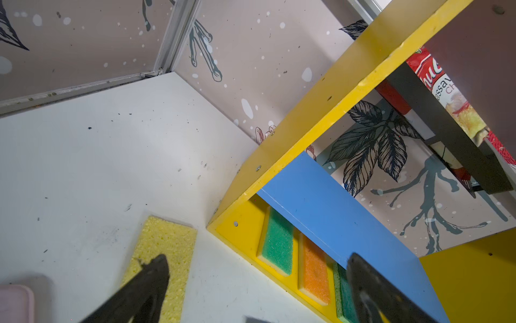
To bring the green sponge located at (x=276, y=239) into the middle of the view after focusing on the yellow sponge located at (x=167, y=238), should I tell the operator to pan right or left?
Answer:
right
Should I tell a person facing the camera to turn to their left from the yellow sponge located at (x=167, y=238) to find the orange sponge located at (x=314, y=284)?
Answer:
yes
